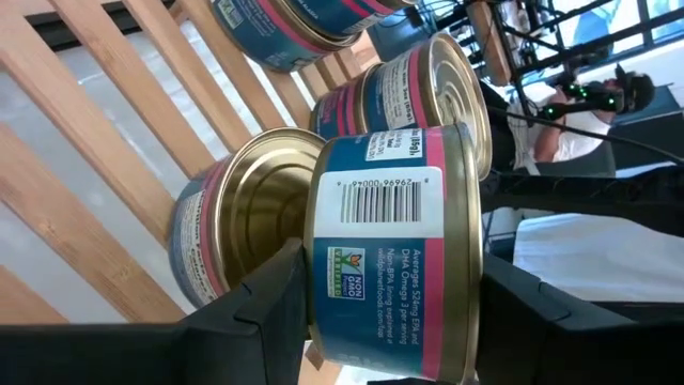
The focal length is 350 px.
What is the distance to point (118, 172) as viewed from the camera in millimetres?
128

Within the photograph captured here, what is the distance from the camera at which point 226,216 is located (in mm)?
119

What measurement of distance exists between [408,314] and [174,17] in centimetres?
17.7

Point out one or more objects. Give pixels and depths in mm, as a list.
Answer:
- blue-and-pink labelled tin [390, 214]: 86 mm
- gold-topped tin [257, 198]: 128 mm

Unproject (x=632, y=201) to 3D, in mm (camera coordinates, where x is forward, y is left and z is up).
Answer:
(387, -325, -6)

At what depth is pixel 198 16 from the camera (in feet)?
0.55

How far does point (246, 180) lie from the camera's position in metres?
0.13

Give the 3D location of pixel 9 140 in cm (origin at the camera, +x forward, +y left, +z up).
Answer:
(10.5, 10.3, 1.7)

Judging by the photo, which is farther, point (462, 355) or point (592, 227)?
point (592, 227)

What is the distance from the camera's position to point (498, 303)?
0.07 metres

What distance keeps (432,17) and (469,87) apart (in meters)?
2.59

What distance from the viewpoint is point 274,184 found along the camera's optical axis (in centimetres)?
13.4

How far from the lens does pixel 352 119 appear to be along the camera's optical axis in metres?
0.20

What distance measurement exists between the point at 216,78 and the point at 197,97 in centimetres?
2.5

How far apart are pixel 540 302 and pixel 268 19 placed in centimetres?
16.3

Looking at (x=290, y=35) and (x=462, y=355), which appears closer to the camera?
(x=462, y=355)

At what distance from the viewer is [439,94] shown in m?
0.19
